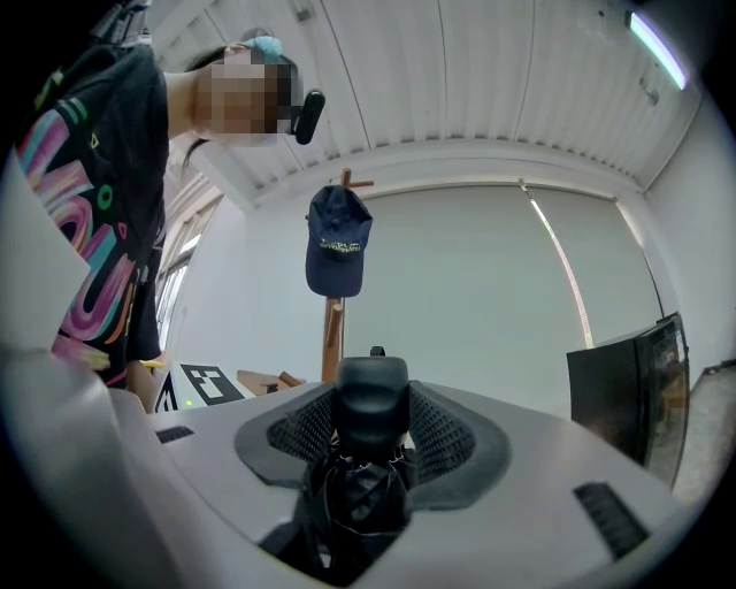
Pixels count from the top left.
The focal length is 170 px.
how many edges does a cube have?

12 edges

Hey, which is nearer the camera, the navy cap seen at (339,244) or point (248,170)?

The navy cap seen at (339,244).

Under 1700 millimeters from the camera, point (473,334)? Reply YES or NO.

YES.

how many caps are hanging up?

There is one cap hanging up.

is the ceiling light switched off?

No, the ceiling light is on.

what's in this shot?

A fisheye view of a white room with a dark blue cap hanging on a wooden stand, a person in a colorful printed black T-shirt on the left, and a grey and black device in the foreground.

